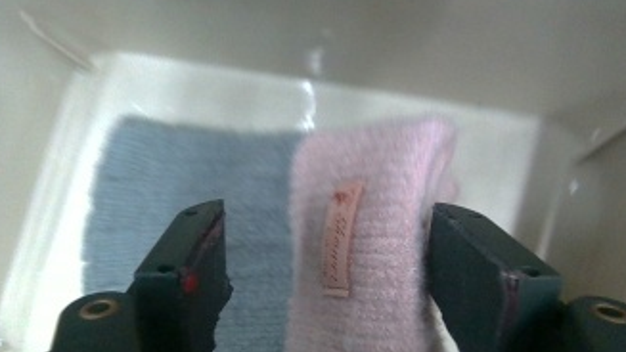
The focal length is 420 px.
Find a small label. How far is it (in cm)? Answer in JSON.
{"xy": [347, 196], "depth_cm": 11.5}
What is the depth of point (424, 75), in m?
0.15
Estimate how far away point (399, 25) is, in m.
0.13
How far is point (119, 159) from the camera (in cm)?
18.0
